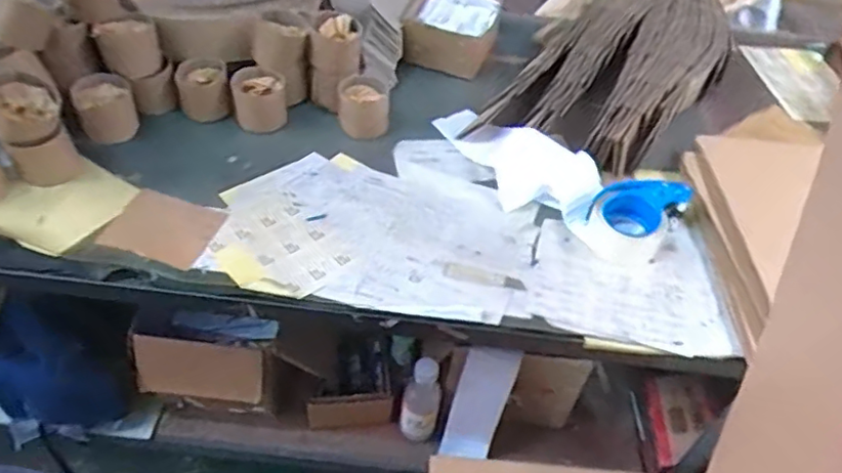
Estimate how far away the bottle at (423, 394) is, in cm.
108.1
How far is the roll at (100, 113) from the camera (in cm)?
102.2
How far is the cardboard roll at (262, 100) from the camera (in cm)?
106.7
